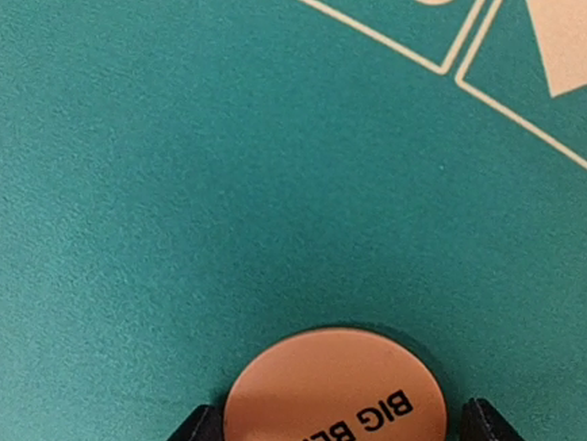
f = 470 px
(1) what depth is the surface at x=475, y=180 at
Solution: Approximately 9.2 cm
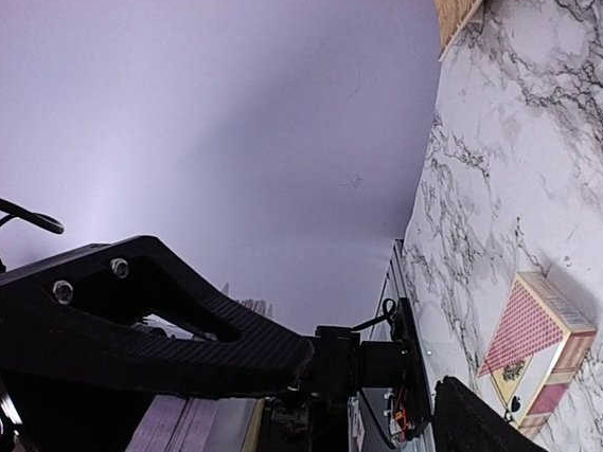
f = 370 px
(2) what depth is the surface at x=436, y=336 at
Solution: Approximately 36.9 cm
